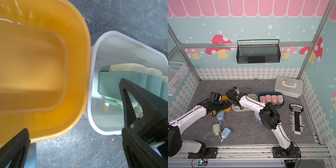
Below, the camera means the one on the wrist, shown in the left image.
**Question:** In the wrist view, how should the gripper be shifted to sit in line with the yellow bin near [84, 65]?
**Answer:** Correction is 1.5 centimeters right and 4.5 centimeters up.

**Question:** What's the forward offset of the yellow bin near [84, 65] from the fingertips along the tool axis?
**Answer:** Approx. 7.0 centimeters.

